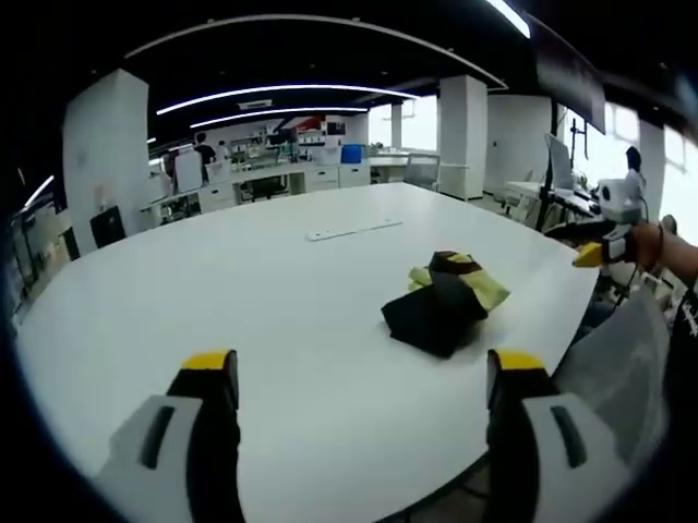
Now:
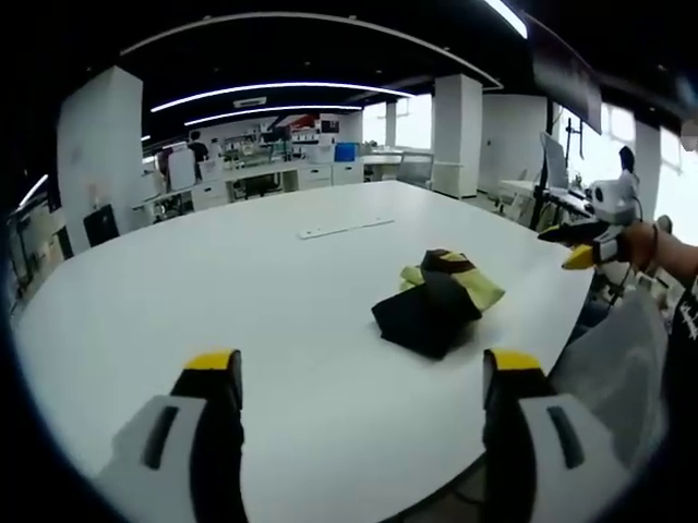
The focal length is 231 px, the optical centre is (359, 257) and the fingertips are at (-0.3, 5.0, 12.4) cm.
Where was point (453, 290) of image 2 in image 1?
[460, 291]
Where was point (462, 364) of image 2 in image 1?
[469, 363]
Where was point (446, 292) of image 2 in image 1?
[453, 293]
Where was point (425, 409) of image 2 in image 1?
[432, 406]
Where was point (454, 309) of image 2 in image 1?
[461, 309]
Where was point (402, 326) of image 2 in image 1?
[411, 325]
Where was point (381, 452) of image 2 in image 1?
[388, 449]
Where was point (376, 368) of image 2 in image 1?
[385, 367]
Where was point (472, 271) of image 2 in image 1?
[479, 272]
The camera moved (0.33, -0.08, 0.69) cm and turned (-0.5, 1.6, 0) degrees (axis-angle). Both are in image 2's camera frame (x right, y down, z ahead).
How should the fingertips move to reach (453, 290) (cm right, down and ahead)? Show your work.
Same point in image 1: (460, 291)
Lens distortion: small
Corrected for the turn = (460, 291) rotated by (0.5, -1.6, 0) degrees = (452, 289)
Disparity in x = 452 - 453 = -1 px, too small to triangulate
Estimated depth ~ 27.9 cm
Right of the camera ~ 12.2 cm
Down from the camera ~ 4.3 cm
Offset = (right, down, depth) - fingertips = (12.2, 4.3, 27.9) - (-0.3, 5.0, 12.4) = (12.5, -0.7, 15.5) cm
If I closed now, would that point be between the fingertips? no
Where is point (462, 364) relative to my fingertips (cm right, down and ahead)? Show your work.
Same point in image 1: (469, 363)
Lens distortion: too large to triangulate
Estimated depth ~ 24.9 cm
Right of the camera ~ 13.2 cm
Down from the camera ~ 13.7 cm
Offset = (right, down, depth) - fingertips = (13.2, 13.7, 24.9) - (-0.3, 5.0, 12.4) = (13.5, 8.7, 12.5) cm
If I closed now, would that point be between the fingertips? no
